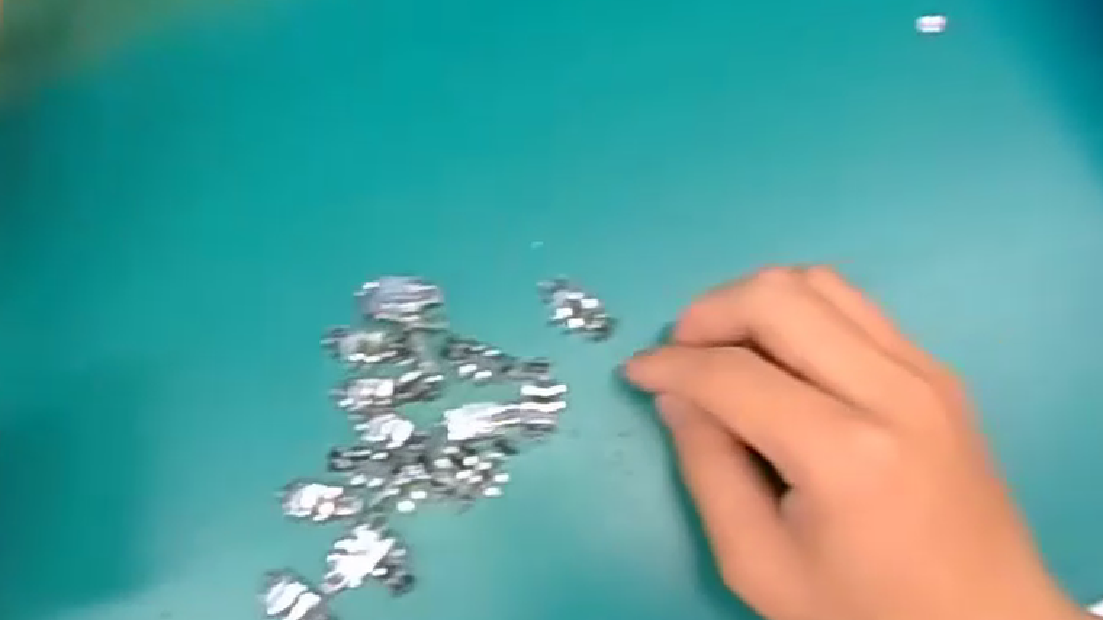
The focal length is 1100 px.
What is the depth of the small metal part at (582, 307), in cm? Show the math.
Edges: (540, 288), (612, 335)
Actual span: about 2.8 cm
Span in pixels = sqrt((612 - 540)^2 + (335 - 288)^2) = 86 px
Depth = focal length * actual span / span in pixels = 1100 * 2.8 / 86 = 35.8 cm
